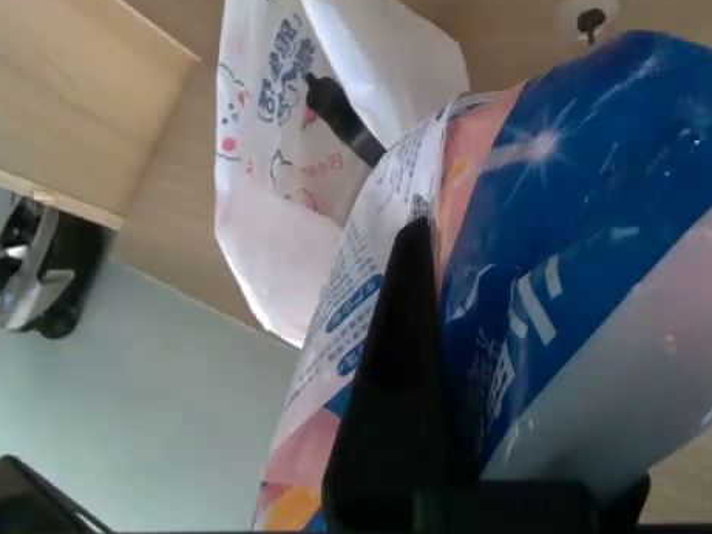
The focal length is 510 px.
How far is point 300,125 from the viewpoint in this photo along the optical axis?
0.508 metres

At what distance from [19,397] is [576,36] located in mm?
2499

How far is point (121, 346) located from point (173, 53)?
143.0 centimetres

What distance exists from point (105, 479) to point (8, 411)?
77.7 centimetres

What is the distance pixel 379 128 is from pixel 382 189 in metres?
0.284

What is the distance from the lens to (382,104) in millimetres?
406

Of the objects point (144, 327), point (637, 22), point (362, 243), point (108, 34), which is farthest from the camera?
point (144, 327)

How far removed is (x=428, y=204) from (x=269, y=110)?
39.6cm

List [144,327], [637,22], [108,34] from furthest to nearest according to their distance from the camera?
[144,327] → [108,34] → [637,22]

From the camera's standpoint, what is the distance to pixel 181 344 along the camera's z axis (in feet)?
5.777

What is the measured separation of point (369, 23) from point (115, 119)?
1.603ft

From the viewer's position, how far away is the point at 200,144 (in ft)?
2.424

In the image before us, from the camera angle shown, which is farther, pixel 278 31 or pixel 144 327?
pixel 144 327

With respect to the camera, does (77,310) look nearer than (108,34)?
No

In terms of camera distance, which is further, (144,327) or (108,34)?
(144,327)

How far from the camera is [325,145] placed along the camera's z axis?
533 millimetres

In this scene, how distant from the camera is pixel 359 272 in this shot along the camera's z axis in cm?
13.5

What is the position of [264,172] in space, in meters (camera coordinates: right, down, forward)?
(-0.081, -0.087, 0.473)

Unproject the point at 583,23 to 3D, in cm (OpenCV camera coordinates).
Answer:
(21.5, -23.0, 45.7)

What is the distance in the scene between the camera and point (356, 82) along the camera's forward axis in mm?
402

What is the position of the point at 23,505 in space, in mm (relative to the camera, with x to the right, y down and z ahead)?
(-334, 242, 542)

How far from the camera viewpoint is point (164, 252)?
0.705 metres

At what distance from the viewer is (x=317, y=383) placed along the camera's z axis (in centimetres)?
12.8
